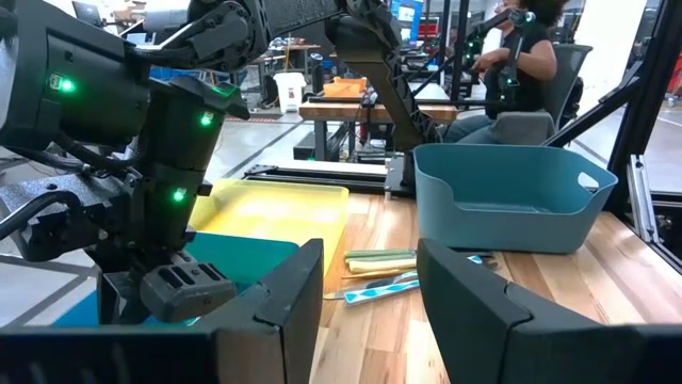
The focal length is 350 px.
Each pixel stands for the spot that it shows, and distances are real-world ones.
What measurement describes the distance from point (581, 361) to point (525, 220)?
0.499 meters

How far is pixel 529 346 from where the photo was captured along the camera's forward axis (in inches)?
2.14

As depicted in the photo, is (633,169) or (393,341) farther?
(633,169)

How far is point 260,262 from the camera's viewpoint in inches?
17.32

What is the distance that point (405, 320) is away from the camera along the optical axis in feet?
1.323

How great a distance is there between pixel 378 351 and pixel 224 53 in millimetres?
315

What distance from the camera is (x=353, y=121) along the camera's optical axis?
1733 millimetres

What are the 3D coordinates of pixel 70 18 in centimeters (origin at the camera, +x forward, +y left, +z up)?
(18.2, 14.5, 9.4)

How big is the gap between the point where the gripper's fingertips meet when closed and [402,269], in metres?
0.392

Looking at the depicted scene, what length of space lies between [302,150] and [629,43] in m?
3.800

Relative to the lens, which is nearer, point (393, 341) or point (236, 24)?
point (236, 24)

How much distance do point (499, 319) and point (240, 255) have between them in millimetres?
416

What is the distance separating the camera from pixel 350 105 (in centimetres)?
177.0

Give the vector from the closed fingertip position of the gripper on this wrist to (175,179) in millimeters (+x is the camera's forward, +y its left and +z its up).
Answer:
(132, 128, 30)

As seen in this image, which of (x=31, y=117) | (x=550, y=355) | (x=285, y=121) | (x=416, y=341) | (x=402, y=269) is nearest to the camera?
(x=550, y=355)

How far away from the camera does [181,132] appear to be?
23.4cm

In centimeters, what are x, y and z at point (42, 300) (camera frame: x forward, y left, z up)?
(162.0, 142.8, -50.1)

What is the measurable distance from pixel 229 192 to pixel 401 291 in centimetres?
37.7

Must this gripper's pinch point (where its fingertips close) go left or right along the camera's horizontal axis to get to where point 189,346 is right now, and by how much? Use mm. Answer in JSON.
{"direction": "left", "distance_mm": 26}

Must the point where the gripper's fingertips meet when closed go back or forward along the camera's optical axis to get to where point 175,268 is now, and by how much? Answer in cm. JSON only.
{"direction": "forward", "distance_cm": 12.3}

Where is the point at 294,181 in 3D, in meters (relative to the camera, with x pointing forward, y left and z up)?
(0.771, 0.108, 0.029)

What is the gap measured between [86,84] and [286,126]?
4.596 meters

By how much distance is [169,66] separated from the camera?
21.1 centimetres

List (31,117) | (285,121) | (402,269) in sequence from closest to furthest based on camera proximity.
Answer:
(31,117) → (402,269) → (285,121)

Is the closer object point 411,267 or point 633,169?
point 411,267

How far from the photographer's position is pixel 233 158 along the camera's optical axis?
11.386 ft

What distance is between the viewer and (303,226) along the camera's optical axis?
0.611 meters
